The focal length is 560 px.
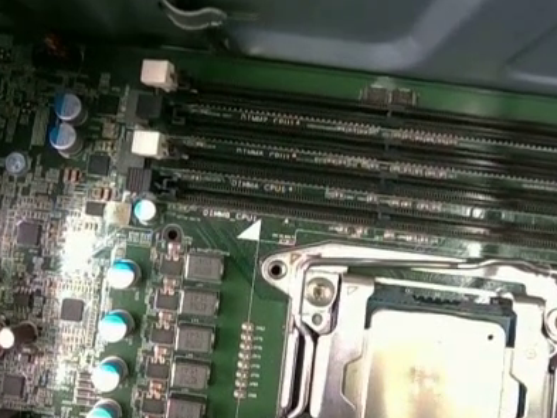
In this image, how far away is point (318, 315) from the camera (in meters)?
0.164

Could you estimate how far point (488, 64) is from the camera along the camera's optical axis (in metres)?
0.165

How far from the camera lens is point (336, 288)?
0.163 m

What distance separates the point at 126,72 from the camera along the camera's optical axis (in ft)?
0.558

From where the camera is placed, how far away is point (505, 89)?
0.585 ft

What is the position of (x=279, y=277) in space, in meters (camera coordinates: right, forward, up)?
(0.000, 0.167, -0.020)

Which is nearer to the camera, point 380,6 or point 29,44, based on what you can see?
point 380,6

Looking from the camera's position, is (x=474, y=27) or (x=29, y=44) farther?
(x=29, y=44)

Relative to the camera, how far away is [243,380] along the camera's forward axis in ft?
0.536

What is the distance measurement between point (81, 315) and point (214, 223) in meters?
0.048

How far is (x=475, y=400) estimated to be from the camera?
6.33 inches

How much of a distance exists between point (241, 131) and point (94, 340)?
0.250ft

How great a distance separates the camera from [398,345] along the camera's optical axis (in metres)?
0.161

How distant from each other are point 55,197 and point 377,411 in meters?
0.112

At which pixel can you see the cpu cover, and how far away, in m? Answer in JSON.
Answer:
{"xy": [321, 342], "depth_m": 0.161}

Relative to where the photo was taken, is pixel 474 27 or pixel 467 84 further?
pixel 467 84

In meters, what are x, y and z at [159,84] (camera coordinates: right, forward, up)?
(-0.033, 0.154, 0.035)

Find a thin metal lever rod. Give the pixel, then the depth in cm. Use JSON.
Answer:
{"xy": [428, 265], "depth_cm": 16.7}

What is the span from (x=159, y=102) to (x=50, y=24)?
1.69 inches
